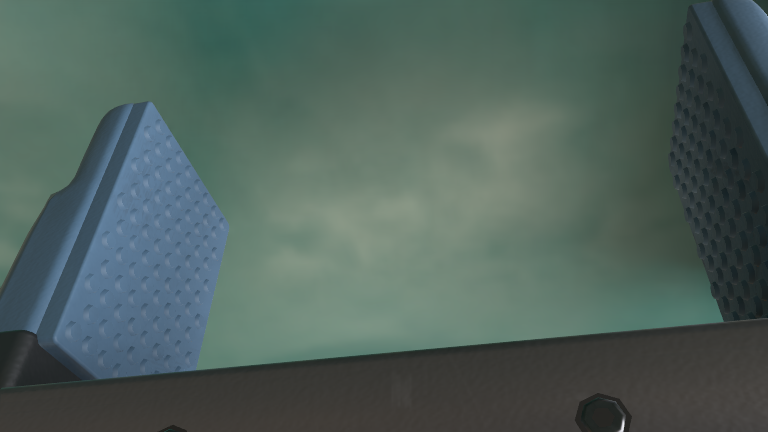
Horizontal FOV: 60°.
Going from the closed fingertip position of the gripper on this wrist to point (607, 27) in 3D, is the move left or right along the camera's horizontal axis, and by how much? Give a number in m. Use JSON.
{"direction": "right", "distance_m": 0.040}

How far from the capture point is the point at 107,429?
72 mm

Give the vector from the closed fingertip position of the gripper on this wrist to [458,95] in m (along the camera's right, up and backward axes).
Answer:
(0.011, 0.012, -0.025)

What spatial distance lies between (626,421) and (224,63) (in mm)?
120

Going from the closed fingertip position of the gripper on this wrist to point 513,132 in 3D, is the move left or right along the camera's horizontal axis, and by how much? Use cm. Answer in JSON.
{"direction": "right", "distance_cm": 2.5}

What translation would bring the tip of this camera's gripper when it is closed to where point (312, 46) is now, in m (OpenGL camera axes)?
(-0.023, 0.021, -0.016)

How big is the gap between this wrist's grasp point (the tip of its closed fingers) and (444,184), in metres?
0.049

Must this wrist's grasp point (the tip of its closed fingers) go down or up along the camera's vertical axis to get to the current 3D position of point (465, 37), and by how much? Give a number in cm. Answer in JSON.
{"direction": "up", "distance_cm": 2.2}

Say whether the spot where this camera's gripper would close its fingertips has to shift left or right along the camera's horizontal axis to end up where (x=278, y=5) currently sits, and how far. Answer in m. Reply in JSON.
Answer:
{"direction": "left", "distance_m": 0.029}

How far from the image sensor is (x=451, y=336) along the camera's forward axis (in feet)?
0.779

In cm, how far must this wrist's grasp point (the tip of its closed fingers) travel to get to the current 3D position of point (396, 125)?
3.3

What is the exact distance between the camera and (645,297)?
8.47 inches

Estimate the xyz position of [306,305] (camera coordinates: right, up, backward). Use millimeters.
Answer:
(-26, -30, -225)

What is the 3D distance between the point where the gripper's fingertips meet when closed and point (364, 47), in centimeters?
2.8

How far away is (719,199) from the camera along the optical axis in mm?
102

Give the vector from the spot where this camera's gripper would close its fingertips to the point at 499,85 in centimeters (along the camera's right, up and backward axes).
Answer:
(2.0, 1.4, -2.3)

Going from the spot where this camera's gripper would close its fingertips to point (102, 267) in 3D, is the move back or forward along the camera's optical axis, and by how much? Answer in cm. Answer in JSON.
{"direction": "back", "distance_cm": 2.6}

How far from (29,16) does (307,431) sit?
0.121 m

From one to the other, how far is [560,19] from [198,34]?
0.254ft

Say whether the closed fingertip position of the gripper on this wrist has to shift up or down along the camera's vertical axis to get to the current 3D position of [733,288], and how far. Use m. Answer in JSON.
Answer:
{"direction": "down", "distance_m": 0.027}
